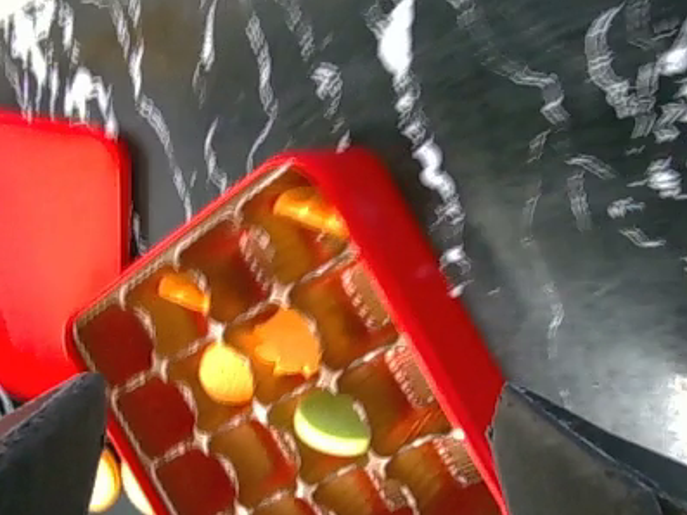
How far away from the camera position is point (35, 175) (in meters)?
0.412

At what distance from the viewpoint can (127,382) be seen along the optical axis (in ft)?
1.180

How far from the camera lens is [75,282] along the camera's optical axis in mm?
416

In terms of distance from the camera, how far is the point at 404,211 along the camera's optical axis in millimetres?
312

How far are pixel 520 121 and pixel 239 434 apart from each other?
8.03 inches

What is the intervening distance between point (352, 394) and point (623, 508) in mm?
216

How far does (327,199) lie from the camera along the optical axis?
268 mm

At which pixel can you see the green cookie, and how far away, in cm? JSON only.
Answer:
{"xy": [333, 422], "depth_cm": 30.7}

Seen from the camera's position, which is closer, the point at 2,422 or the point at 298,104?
the point at 2,422

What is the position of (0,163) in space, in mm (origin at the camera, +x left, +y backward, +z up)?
(219, -424, 61)

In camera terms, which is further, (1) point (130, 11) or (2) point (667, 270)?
(1) point (130, 11)

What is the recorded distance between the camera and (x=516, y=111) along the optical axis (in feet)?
0.949

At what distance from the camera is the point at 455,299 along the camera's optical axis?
0.313 meters

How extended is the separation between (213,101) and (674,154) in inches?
8.37

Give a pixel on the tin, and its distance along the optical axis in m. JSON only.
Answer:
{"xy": [424, 287], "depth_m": 0.293}

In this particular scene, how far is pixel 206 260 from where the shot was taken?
1.077ft

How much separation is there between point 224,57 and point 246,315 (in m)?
0.130

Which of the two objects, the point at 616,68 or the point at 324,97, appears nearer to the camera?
the point at 616,68

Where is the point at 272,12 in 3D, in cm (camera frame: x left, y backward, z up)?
(3.4, -32.7, 11.5)
